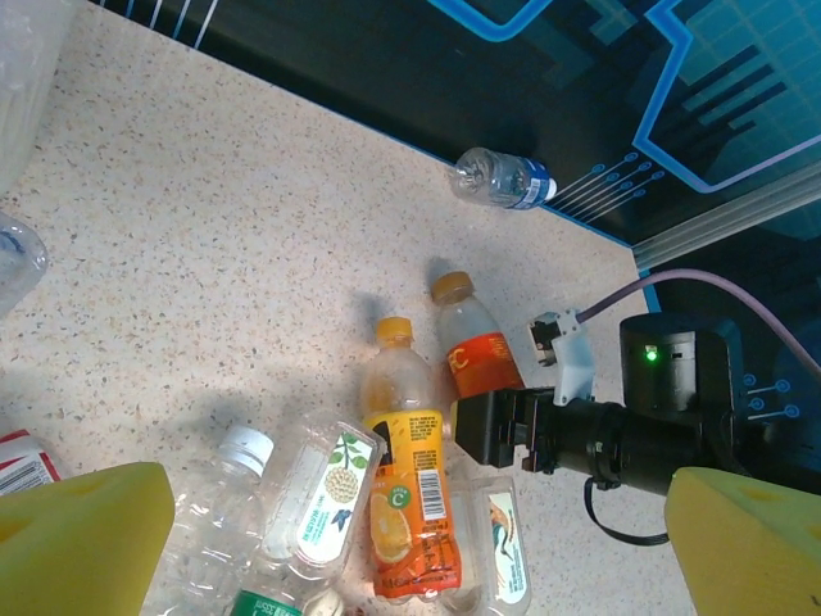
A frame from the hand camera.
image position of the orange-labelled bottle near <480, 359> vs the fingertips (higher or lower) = higher
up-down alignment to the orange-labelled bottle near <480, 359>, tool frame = down: 17.0 cm
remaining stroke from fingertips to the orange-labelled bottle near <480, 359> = 30.8 cm
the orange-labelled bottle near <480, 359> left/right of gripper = right
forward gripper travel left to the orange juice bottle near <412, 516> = 17.1 cm
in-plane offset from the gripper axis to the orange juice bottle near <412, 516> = left: 0.3 cm; down: 21.0 cm
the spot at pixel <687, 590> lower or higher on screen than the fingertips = lower
